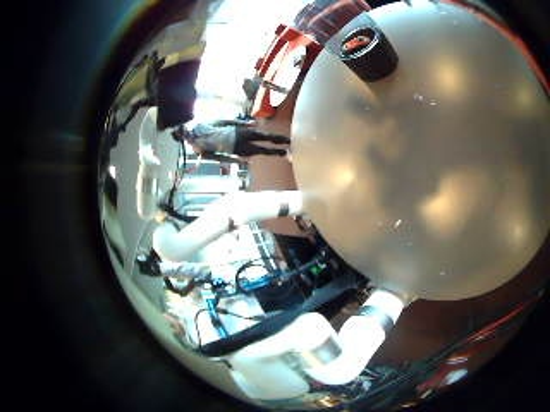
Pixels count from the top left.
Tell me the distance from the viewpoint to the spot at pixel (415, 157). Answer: 21.0 cm
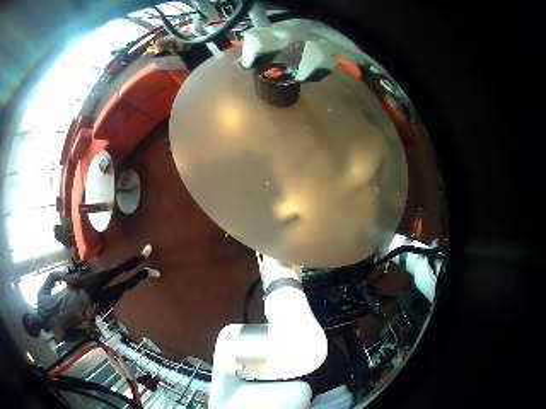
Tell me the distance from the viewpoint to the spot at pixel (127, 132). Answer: 106.6 cm
